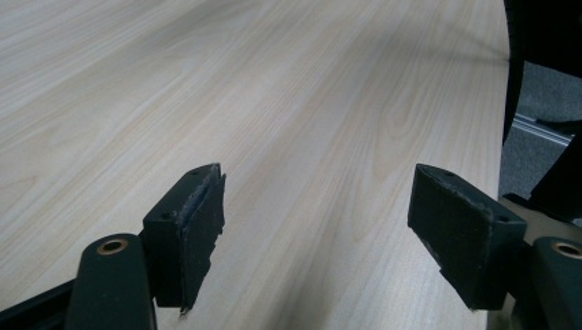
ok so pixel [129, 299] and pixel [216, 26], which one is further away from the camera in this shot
pixel [216, 26]
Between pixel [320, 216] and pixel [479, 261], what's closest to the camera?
pixel [479, 261]
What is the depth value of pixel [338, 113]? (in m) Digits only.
0.21
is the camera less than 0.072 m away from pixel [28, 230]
No
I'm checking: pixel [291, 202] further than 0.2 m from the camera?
No
